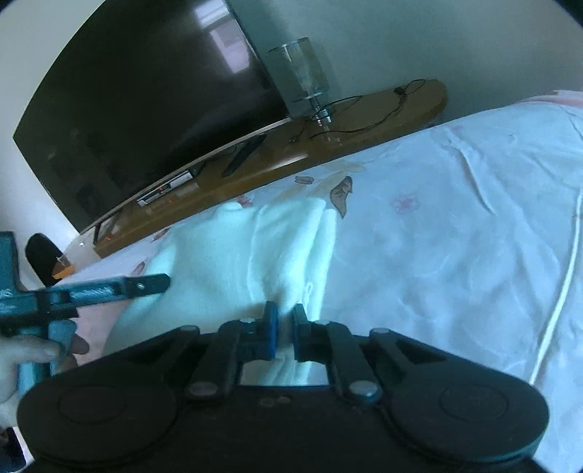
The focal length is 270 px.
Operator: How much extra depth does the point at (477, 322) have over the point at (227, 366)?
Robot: 5.3 centimeters, approximately.
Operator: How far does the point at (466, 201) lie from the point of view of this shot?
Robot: 18.6 centimeters or so.
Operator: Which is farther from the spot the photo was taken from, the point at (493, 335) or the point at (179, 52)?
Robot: The more distant is the point at (179, 52).
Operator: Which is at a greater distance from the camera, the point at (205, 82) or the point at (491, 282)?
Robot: The point at (205, 82) sits farther back.
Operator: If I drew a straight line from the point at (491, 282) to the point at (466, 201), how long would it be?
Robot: Close to 8.4 centimeters.
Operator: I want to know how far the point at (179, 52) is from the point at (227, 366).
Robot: Estimated: 80.1 centimeters.
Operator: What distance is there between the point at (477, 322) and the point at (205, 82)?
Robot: About 78.3 centimeters.
